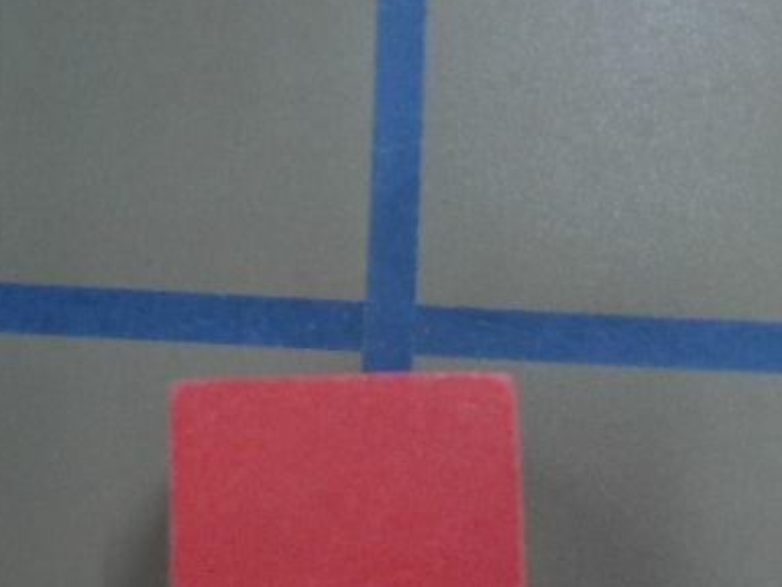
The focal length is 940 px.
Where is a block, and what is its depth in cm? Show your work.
Pixel: (347, 506)
Endpoints: (172, 551), (522, 551)
Span in the image = 522 - 172 = 350 px
True span ≈ 5.0 cm
Distance = focal length * true span / span in the image = 940 * 5.0 / 350 = 13.4 cm
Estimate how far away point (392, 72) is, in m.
0.189
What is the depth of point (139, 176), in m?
0.190
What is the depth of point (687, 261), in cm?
18.4
